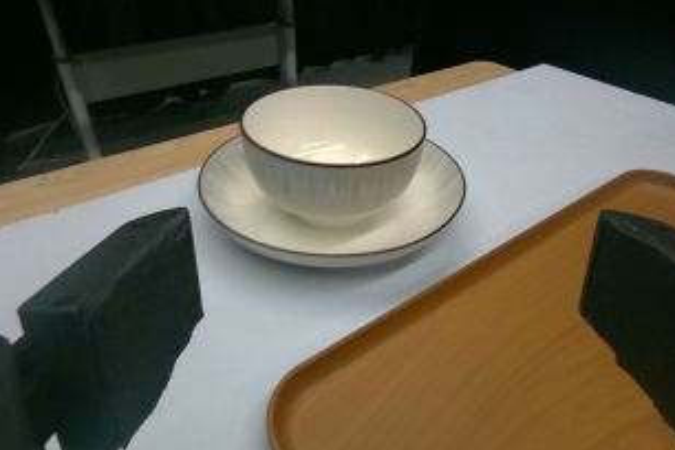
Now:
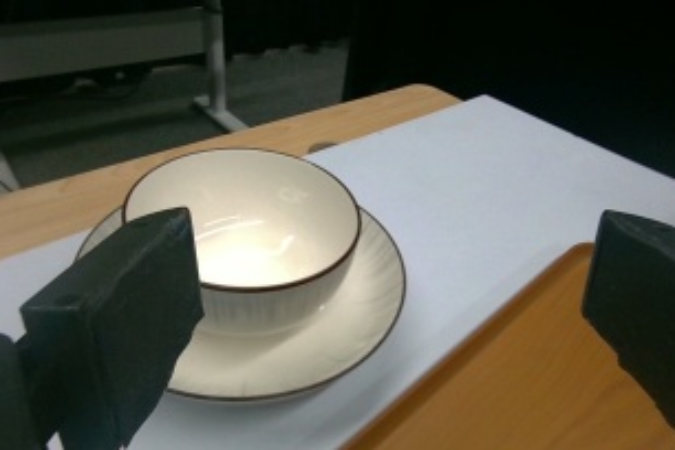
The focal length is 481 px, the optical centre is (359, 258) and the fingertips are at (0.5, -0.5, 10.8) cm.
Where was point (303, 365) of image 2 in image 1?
[380, 241]
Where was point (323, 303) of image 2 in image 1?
[395, 192]
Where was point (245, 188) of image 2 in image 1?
[332, 120]
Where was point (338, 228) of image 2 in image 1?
[408, 141]
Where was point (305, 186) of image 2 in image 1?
[381, 113]
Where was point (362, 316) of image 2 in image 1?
[428, 218]
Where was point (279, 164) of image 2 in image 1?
[360, 97]
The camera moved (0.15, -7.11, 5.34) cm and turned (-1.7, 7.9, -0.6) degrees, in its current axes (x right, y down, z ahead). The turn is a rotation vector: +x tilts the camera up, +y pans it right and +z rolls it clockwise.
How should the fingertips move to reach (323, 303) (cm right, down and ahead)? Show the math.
Same point in image 1: (395, 192)
Lens distortion: small
Without the rotation = (395, 192) rotated by (1.7, -7.9, 0.6) degrees = (329, 177)
Shift in y = 177 − 303 = -126 px
Pixels from centre = 177 − 258 = -81 px
Depth = (focal length × move down − pixels from centre × move ahead) ÷ shift = (481 × (-7.11) − (-81) × 5.34) ÷ (-126) = (-3419.91 − (-432.54)) ÷ (-126) = -2987.37 ÷ (-126) = 23.7 cm
Right of the camera = (x − centre x) × depth ÷ focal length = (323 − 359) × 23.7 ÷ 481 = -1.8 cm
Down from the camera = (y − centre y) × depth ÷ focal length = (303 − 258) × 23.7 ÷ 481 = 2.2 cm
From the fingertips = (right, down, depth) − fingertips = (-1.8, 2.2, 23.7) − (0.5, -0.5, 10.8) = (-2.3, 2.7, 12.9) cm
Would closing now pinch that exact spot? no
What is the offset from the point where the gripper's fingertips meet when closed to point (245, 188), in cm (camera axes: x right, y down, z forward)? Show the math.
Same point in image 1: (332, 120)
Lens distortion: small
Without the rotation = (332, 120) rotated by (1.7, -7.9, 0.6) degrees = (266, 101)
Shift in y = 101 − 188 = -87 px
Pixels from centre = 101 − 258 = -157 px
Depth = (focal length × move down − pixels from centre × move ahead) ÷ shift = (481 × (-7.11) − (-157) × 5.34) ÷ (-87) = (-3419.91 − (-838.38)) ÷ (-87) = -2581.53 ÷ (-87) = 29.7 cm
Right of the camera = (x − centre x) × depth ÷ focal length = (245 − 359) × 29.7 ÷ 481 = -7.0 cm
Down from the camera = (y − centre y) × depth ÷ focal length = (188 − 258) × 29.7 ÷ 481 = -4.3 cm
From the fingertips = (right, down, depth) − fingertips = (-7.0, -4.3, 29.7) − (0.5, -0.5, 10.8) = (-7.5, -3.8, 18.9) cm
Would closing now pinch that exact spot? no
